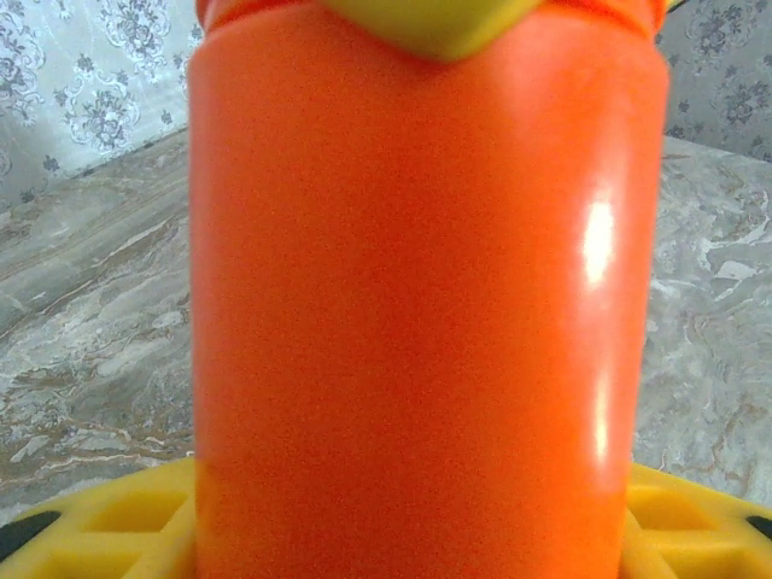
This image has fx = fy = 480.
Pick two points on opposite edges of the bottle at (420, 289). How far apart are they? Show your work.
True size ≈ 5.4 cm
Endpoints: (192, 289), (647, 289)
Apparent size = 647 - 192 = 455 px
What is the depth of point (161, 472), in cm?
7.4
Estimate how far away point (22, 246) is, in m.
0.333
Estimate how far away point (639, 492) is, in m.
0.068
